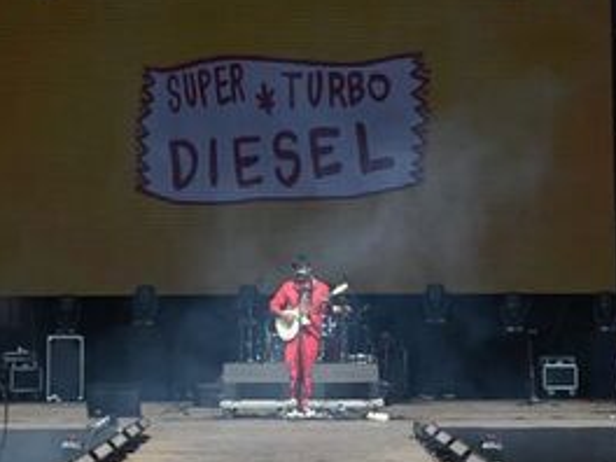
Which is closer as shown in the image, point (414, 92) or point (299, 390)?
point (299, 390)

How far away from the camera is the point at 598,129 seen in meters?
26.0

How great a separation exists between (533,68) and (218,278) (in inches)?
225

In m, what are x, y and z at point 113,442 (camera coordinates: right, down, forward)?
(-1.65, 1.78, 14.66)

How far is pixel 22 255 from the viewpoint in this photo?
25887 millimetres

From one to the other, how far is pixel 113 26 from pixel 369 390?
8.06 meters

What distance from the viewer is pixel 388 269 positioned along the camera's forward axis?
84.7 ft

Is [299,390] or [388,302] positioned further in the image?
[388,302]

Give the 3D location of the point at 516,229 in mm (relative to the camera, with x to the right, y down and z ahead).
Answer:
(3111, -20, 25839)

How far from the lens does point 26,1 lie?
26.4m

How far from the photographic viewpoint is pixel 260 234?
1023 inches

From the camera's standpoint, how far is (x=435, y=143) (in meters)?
26.1

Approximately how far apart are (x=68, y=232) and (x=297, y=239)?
344 cm

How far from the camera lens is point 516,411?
2109cm

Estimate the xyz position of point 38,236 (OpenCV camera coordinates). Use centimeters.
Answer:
(-405, 9, 2594)

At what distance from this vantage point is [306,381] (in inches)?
807

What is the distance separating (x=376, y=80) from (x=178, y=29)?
3.13 meters

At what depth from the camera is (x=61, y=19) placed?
26377mm

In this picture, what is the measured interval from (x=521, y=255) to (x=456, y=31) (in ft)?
11.6

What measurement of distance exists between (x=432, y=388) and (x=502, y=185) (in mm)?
3286
